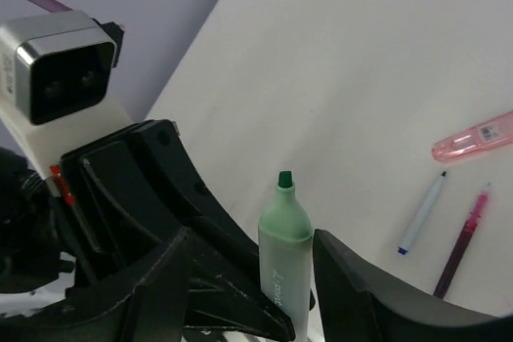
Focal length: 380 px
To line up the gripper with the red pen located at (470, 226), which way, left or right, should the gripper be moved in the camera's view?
Right
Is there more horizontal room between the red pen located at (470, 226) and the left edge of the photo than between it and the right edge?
Yes
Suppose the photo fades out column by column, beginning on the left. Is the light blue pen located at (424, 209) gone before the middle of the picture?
No
